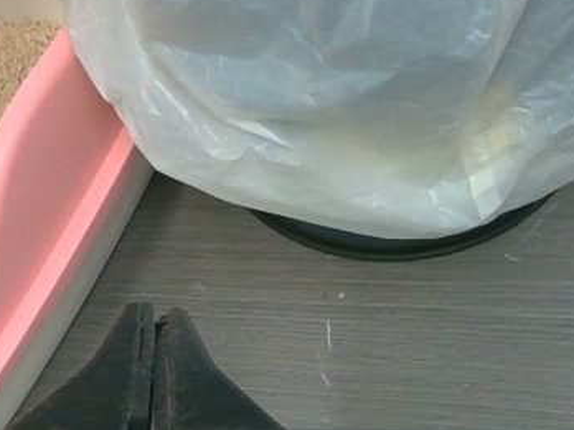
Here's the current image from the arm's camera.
**Question:** between the point at (253, 102) and the point at (393, 378) which is further from camera
**Answer:** The point at (393, 378)

**Question:** Hey, which is nearer the camera, the point at (388, 374) or the point at (408, 198)?
**Answer:** The point at (408, 198)

**Question:** How far into the scene is the point at (528, 261), counting from the camera? Measure in cm. Roughly is fine.
**Answer:** 42 cm

**Question:** Taking depth into account, what's the distance between the point at (253, 102) and the point at (408, 198)? Measure in cm. Roughly is fine.
**Answer:** 7 cm

**Question:** How far back from the lens is the point at (487, 376)? Measure in cm. Roughly is fine.
**Answer:** 39 cm

**Question:** Say the depth of the point at (277, 414). Measure in cm. Roughly is fine.
**Answer:** 40 cm

